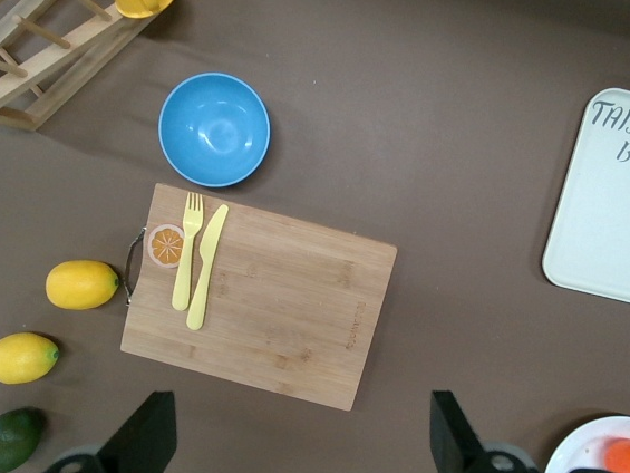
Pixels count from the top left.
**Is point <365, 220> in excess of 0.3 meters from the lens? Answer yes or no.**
yes

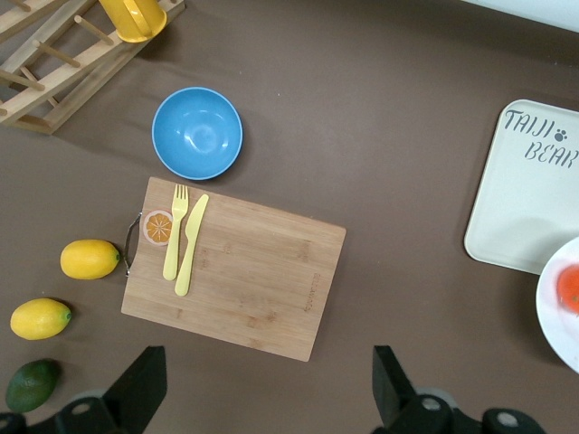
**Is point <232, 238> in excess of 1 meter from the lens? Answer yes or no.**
no

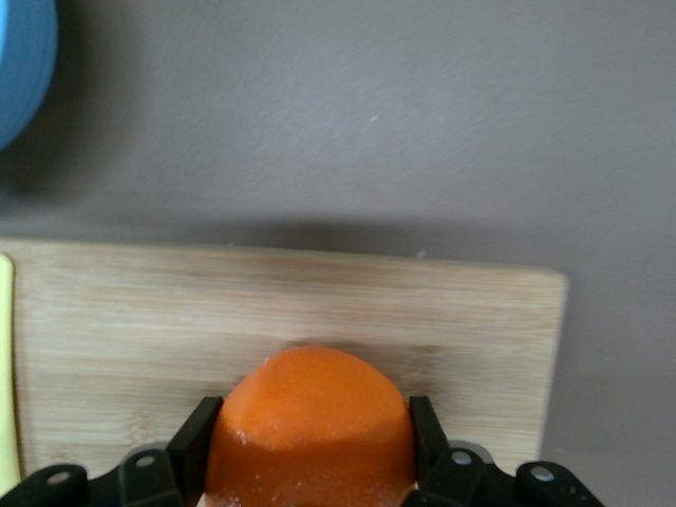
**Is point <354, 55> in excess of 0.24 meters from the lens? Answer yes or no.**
no

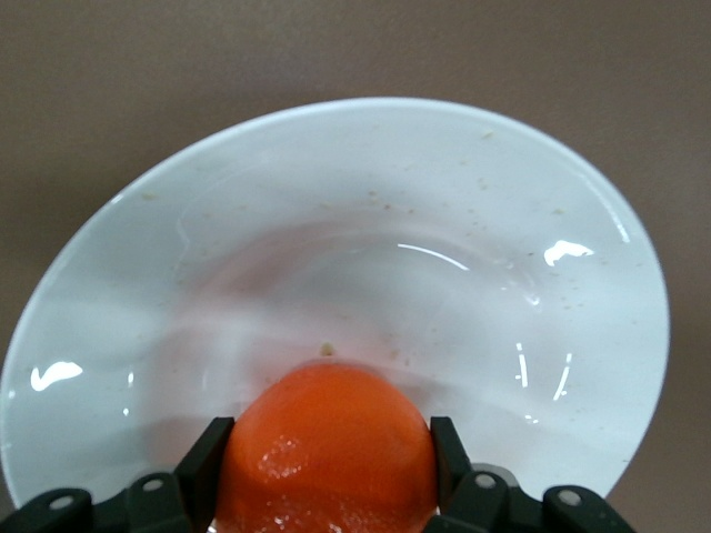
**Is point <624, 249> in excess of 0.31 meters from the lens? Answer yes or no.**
no

